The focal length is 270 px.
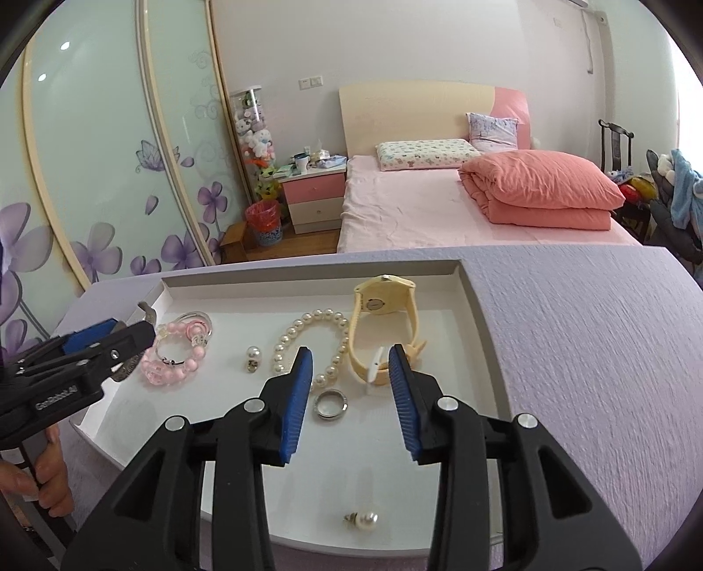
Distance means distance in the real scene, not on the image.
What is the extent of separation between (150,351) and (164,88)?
1632 mm

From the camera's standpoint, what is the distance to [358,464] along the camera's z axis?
0.132 m

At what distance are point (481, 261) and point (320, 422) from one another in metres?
0.224

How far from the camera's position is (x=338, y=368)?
0.607 ft

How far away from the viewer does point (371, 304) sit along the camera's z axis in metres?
0.212

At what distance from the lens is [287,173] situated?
1.712m

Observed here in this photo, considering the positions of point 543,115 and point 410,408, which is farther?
point 543,115

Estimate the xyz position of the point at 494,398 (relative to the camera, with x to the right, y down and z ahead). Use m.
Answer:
(0.083, 0.066, 0.131)

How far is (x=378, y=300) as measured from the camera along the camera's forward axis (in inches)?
8.24

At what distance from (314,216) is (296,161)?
42.3cm

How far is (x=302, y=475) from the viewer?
12.9 centimetres

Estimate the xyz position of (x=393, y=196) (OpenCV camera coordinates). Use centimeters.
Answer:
(19.7, -41.4, 121.3)

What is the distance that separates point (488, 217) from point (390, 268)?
91.8cm

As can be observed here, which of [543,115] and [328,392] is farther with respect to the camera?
[543,115]

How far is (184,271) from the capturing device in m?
0.337

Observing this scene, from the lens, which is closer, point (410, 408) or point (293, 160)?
point (410, 408)

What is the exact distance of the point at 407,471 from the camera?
12.4 centimetres

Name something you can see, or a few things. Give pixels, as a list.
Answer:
- silver ring [330,404]
- pearl bracelet [306,321]
